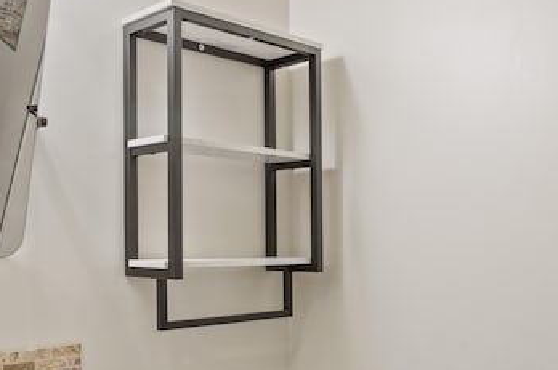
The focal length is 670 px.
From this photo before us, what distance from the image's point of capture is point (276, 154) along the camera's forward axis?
1848 millimetres

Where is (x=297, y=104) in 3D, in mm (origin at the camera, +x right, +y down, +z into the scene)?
(54, -245, 2116)

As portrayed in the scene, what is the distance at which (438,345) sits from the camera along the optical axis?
5.66ft

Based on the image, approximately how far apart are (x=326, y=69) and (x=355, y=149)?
273mm

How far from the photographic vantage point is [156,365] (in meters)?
1.70

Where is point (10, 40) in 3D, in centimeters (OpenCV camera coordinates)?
(-58, -31, 143)

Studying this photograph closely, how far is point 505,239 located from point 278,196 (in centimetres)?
70

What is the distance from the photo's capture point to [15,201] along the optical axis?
1.43 metres

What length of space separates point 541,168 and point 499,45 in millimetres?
318

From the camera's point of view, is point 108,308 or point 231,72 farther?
point 231,72

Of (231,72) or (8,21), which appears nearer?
(8,21)

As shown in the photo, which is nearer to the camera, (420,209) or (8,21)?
(8,21)

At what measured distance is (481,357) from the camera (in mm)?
1648

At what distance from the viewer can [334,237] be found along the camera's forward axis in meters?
1.97

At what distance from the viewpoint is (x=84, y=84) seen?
1.59 metres

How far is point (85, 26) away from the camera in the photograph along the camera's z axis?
63.3 inches

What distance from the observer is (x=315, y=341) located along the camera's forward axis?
1.99 meters

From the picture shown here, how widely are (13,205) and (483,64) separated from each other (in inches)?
45.6

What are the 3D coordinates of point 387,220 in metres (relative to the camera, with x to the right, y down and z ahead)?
(0.29, 0.10, 1.86)

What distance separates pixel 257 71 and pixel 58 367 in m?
1.06

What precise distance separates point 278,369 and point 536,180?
3.07ft
